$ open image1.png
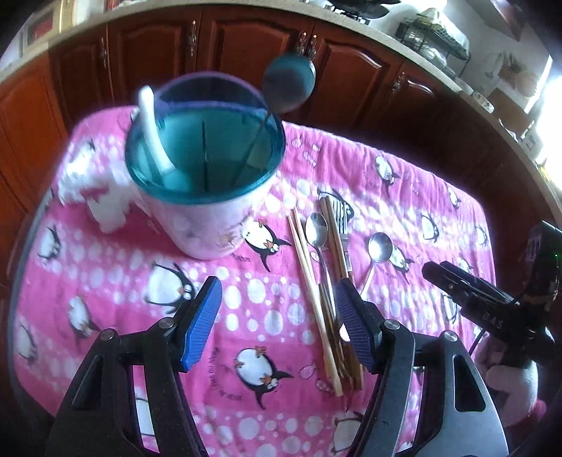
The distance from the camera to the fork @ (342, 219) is 276 millimetres.
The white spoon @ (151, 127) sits 131 millimetres from the camera.
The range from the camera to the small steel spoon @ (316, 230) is 257 millimetres.
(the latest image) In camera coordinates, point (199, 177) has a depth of 176 millimetres.
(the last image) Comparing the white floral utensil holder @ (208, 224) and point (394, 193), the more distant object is point (394, 193).
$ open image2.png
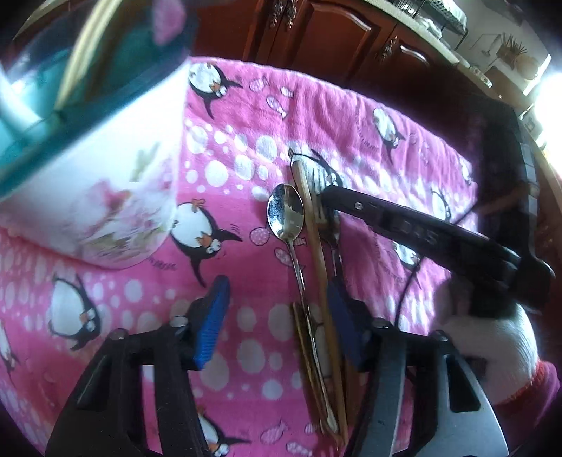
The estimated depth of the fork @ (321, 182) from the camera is 185 millimetres.
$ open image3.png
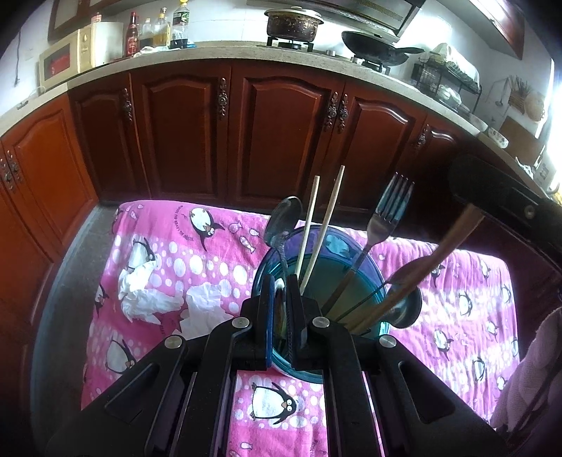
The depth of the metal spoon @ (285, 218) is 130 millimetres.
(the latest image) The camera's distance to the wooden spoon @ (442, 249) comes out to 119 millimetres.
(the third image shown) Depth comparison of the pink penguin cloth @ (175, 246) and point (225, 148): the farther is point (225, 148).
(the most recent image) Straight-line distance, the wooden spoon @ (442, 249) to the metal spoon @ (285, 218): 114 millimetres.
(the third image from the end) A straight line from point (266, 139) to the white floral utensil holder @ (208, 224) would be 82 millimetres long.
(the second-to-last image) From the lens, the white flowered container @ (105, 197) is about 52 millimetres away.
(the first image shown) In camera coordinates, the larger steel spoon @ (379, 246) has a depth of 269 millimetres.
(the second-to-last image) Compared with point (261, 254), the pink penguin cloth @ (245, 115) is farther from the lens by 25 millimetres.
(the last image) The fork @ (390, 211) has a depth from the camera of 159 millimetres.
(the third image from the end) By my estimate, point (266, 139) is 163 millimetres from the camera.
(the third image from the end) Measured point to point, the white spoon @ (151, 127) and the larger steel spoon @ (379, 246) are 289 millimetres apart.
